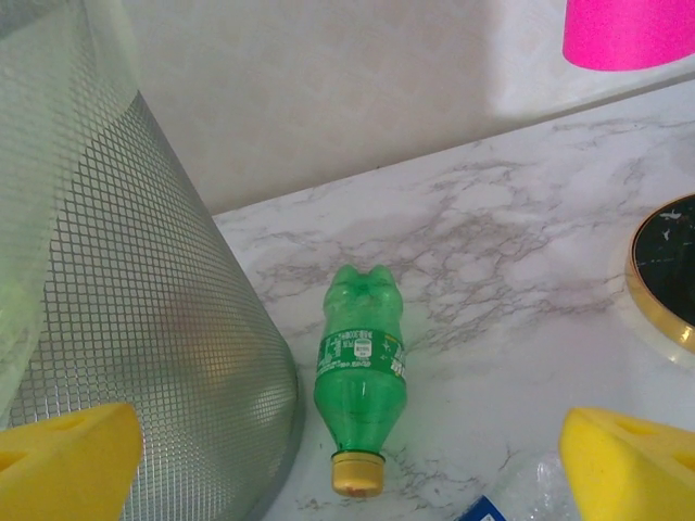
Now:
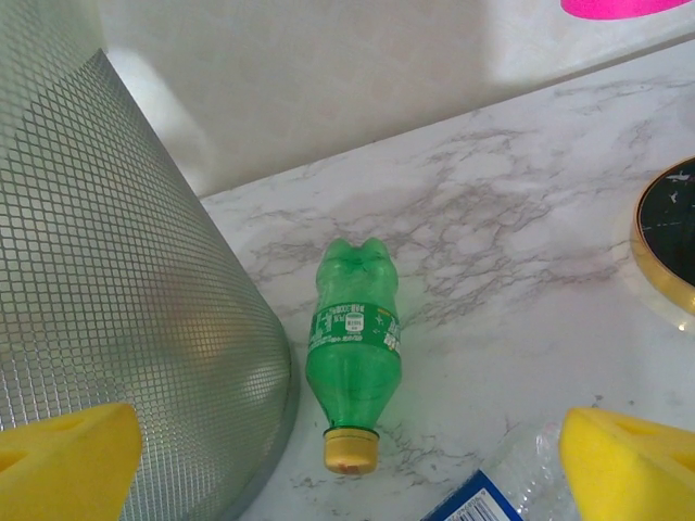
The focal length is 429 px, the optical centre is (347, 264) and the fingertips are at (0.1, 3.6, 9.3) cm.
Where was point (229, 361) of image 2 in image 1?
[238, 382]
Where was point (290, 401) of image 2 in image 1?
[296, 423]
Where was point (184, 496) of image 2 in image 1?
[190, 514]
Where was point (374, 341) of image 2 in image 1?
[381, 367]
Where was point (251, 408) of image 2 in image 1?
[259, 429]
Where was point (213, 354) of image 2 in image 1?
[223, 373]
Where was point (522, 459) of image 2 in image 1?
[525, 486]
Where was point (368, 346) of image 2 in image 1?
[376, 372]
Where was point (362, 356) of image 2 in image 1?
[369, 381]
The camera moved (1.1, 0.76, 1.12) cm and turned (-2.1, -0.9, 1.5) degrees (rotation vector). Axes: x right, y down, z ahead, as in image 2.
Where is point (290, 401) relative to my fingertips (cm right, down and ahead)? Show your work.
In image 1: (296, 423)
Lens distortion: small
Without the rotation = (296, 423) rotated by (2.1, 0.9, -1.5) degrees = (307, 406)
Parallax in x = 307 - 290 = 17 px
Pixels from centre = 307 - 347 = -40 px
Depth = (focal length * move right - pixels from centre * move ahead) / parallax = (429 * 1.1 - (-40) * 1.12) / 17 = (471.9 - (-44.8)) / 17 = 516.7 / 17 = 30.4 cm
Right of the camera = (x - centre x) * depth / focal length = (290 - 347) * 30.4 / 429 = -4.0 cm
Down from the camera = (y - centre y) * depth / focal length = (401 - 264) * 30.4 / 429 = 9.7 cm
Offset = (right, down, depth) - fingertips = (-4.0, 9.7, 30.4) - (0.1, 3.6, 9.3) = (-4.1, 6.1, 21.1) cm
Would the fingertips close on that exact spot? no
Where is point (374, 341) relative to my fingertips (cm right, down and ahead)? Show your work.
In image 1: (381, 367)
Lens distortion: small
Without the rotation = (381, 367) rotated by (2.1, 0.9, -1.5) degrees = (390, 350)
Parallax in x = 390 - 374 = 16 px
Pixels from centre = 390 - 347 = 43 px
Depth = (focal length * move right - pixels from centre * move ahead) / parallax = (429 * 1.1 - 43 * 1.12) / 16 = (471.9 - 48.16) / 16 = 423.74 / 16 = 26.5 cm
Right of the camera = (x - centre x) * depth / focal length = (374 - 347) * 26.5 / 429 = 1.7 cm
Down from the camera = (y - centre y) * depth / focal length = (341 - 264) * 26.5 / 429 = 4.8 cm
Offset = (right, down, depth) - fingertips = (1.7, 4.8, 26.5) - (0.1, 3.6, 9.3) = (1.6, 1.2, 17.2) cm
Would the fingertips close on that exact spot? no
